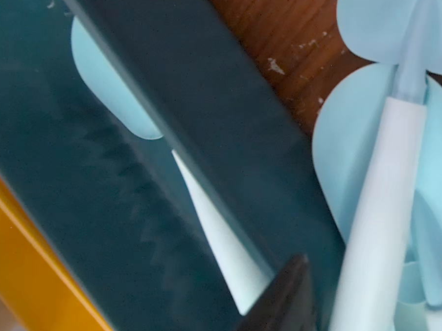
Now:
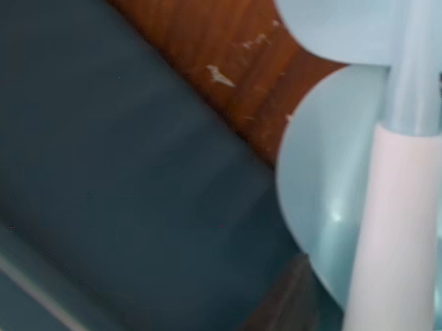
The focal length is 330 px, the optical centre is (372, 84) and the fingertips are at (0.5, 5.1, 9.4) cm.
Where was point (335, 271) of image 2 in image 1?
[343, 207]
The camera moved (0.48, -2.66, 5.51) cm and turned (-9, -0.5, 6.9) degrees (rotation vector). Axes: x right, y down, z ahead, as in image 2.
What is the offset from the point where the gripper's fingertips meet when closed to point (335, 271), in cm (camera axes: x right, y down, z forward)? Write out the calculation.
In image 1: (343, 207)
Lens distortion: small
Without the rotation = (343, 207) rotated by (9, 0.5, -6.9) degrees = (358, 153)
Parallax in y = 153 − 271 = -118 px
Pixels from centre = 153 − 84 = 69 px
Depth = (focal length × move down − pixels from centre × move ahead) / parallax = (330 × (-2.66) − 69 × 5.51) / (-118) = (-877.8 − 380.19) / (-118) = -1257.99 / (-118) = 10.7 cm
Right of the camera ≈ -1.2 cm
Down from the camera ≈ 5.7 cm
From the fingertips = (right, down, depth) − fingertips = (-1.2, 5.7, 10.7) − (0.5, 5.1, 9.4) = (-1.7, 0.6, 1.3) cm
Between the fingers? maybe
